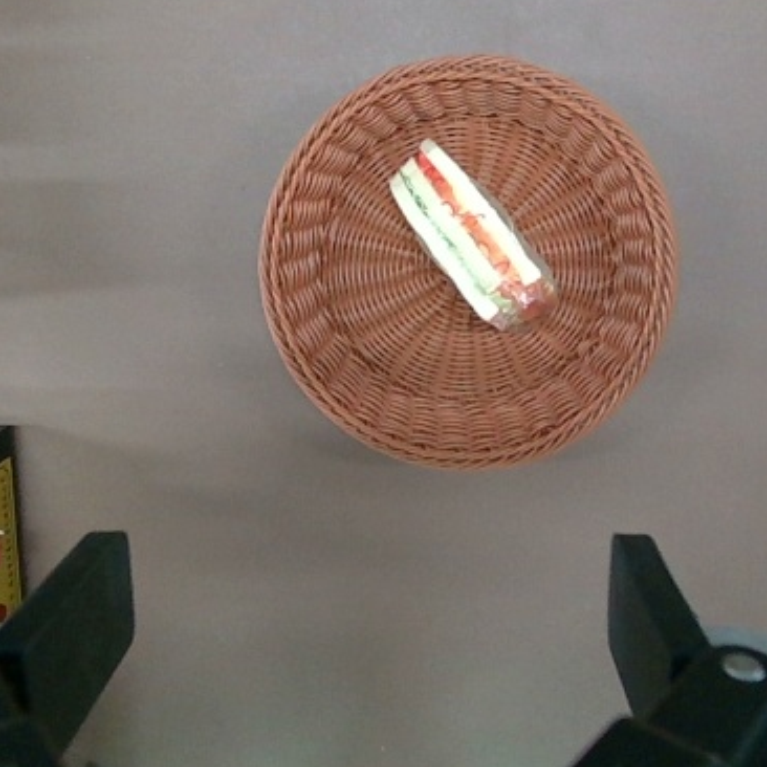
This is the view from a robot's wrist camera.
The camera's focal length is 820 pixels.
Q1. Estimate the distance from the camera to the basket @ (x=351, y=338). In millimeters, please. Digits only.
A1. 622

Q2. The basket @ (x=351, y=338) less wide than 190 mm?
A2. No.

